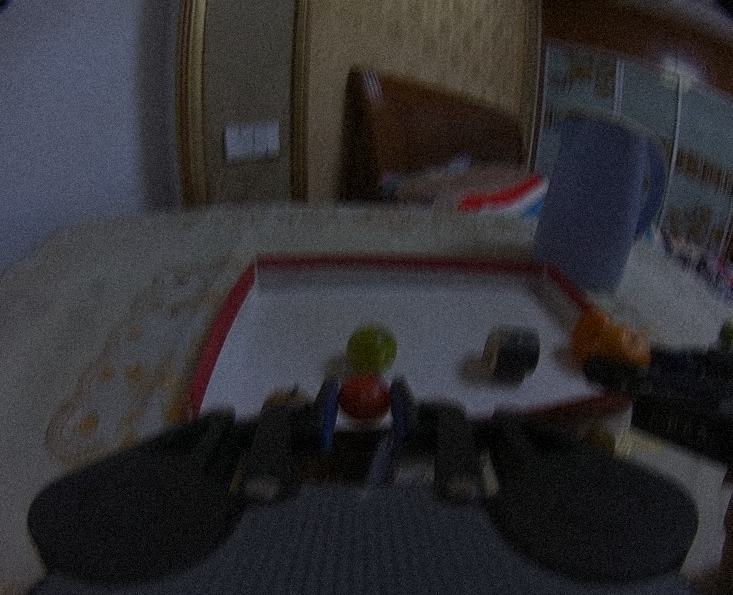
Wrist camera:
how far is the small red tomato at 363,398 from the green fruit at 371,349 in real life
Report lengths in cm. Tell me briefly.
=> 9 centimetres
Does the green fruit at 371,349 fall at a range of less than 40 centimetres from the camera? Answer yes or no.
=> yes
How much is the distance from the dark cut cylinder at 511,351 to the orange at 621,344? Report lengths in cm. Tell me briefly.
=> Around 8 centimetres, point to point.
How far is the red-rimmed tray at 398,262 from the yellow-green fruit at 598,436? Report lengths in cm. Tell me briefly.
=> It comes to 24 centimetres.
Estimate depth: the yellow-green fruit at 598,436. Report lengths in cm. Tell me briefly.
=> Looks like 17 centimetres.
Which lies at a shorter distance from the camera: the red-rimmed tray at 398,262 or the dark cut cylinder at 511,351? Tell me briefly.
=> Should be the dark cut cylinder.
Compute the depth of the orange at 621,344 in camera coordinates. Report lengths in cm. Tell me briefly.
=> 16 centimetres, roughly.
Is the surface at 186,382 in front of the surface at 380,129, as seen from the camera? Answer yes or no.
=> yes
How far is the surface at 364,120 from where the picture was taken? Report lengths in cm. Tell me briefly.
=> That's 109 centimetres.
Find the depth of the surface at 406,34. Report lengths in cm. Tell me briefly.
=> Depth: 114 centimetres.
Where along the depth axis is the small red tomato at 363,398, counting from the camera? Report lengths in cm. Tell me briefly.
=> Depth: 14 centimetres.
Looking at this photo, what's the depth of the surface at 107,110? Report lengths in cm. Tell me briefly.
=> It's 57 centimetres away.
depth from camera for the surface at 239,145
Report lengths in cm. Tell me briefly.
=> Its depth is about 82 centimetres.
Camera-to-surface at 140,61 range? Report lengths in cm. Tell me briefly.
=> 57 centimetres, roughly.
